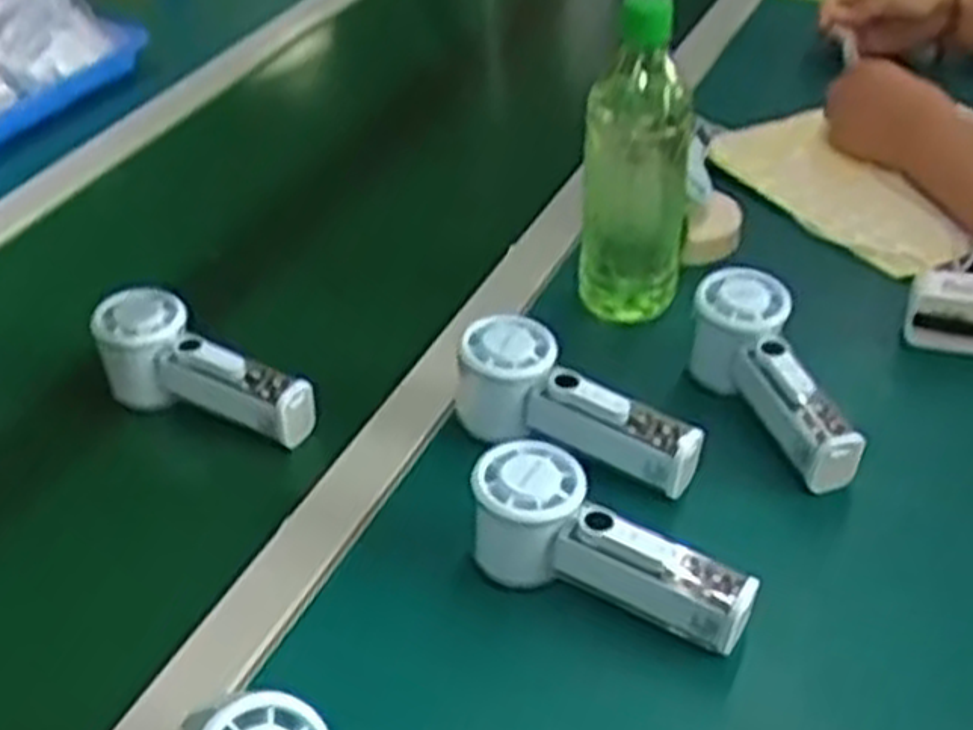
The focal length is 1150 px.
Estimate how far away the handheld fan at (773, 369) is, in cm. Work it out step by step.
Endpoints: (708, 273), (821, 495)
Actual size ≈ 15.1 cm
Size in the image = √((821 - 708)² + (495 - 273)²) = 249 px
Depth = focal length · actual size / size in the image = 1150 · 15.1 / 249 = 69.7 cm
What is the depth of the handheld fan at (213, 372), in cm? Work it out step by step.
Endpoints: (92, 312), (299, 446)
Actual size ≈ 15.4 cm
Size in the image = √((299 - 92)² + (446 - 312)²) = 247 px
Depth = focal length · actual size / size in the image = 1150 · 15.4 / 247 = 71.7 cm
